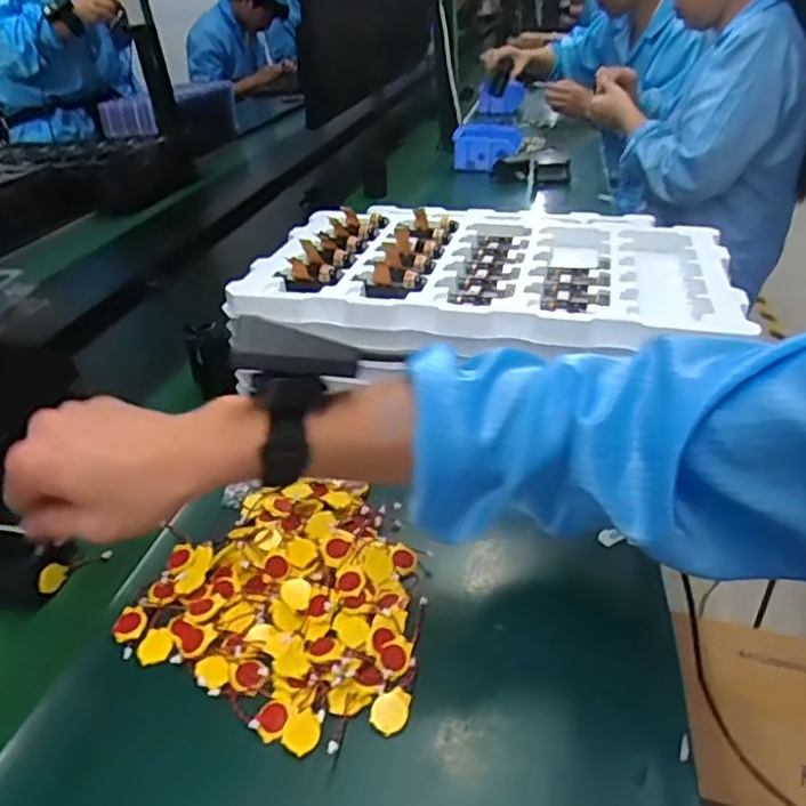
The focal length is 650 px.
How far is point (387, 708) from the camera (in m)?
0.357
